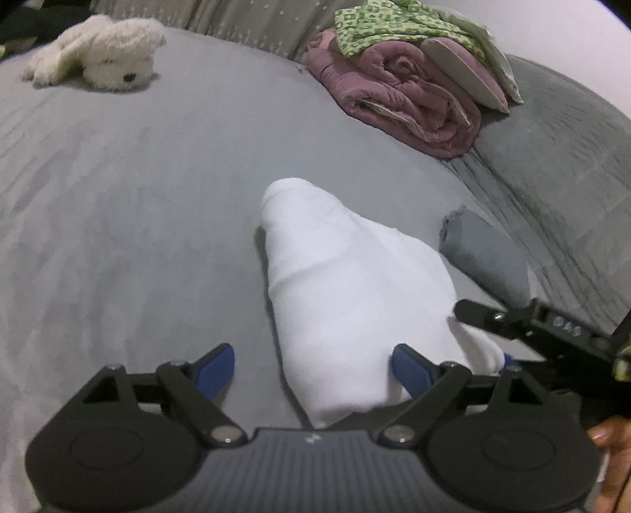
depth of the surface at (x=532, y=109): 68.9cm.
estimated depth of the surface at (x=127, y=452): 4.6cm.
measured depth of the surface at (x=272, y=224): 19.2cm.
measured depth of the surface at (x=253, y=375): 15.8cm.
